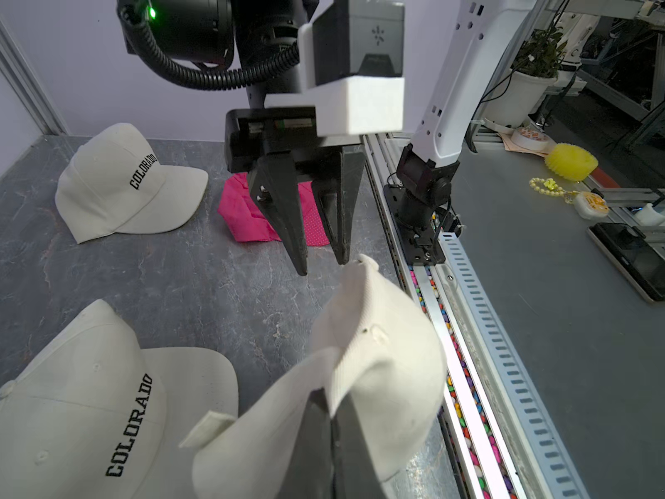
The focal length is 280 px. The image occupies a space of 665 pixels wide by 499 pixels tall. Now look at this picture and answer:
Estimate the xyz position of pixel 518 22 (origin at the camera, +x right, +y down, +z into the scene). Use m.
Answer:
(0.197, -0.225, 0.301)

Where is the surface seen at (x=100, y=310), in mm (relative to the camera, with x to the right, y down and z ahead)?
(-244, 60, 285)

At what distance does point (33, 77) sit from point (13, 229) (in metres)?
0.32

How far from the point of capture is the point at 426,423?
0.357 ft

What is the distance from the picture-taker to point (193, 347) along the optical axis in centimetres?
36.0

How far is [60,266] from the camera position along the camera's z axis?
1.320 feet

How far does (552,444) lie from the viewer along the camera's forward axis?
0.35 m

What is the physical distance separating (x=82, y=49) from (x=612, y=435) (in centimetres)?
101.6

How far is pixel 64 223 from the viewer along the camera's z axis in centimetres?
45.0

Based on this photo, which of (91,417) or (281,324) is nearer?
(91,417)

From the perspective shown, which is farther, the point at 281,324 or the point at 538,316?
the point at 538,316

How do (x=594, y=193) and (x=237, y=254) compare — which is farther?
(x=594, y=193)

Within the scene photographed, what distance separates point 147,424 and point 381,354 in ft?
0.96

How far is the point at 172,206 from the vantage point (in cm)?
48.7

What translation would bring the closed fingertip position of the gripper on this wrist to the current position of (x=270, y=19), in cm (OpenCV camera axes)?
(-3.6, -18.4, 7.7)

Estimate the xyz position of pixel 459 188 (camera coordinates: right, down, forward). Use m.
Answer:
(0.285, -0.130, 0.646)

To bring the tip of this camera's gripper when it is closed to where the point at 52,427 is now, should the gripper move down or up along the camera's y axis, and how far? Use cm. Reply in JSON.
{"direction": "down", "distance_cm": 8.2}

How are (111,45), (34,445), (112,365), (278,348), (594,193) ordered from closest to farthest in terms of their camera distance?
(34,445), (112,365), (278,348), (111,45), (594,193)

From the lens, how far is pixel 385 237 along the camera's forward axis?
524 mm

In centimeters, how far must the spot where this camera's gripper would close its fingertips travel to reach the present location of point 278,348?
29.5

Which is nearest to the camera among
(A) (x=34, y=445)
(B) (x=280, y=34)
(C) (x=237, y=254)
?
(B) (x=280, y=34)

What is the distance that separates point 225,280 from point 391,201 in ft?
1.15

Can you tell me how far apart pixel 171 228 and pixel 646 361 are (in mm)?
767

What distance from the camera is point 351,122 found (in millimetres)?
106

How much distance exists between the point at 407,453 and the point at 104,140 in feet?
1.87

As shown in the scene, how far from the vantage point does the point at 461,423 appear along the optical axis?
35.2 cm

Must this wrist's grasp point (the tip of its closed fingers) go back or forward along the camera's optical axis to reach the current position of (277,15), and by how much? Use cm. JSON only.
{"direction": "forward", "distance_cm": 7.9}
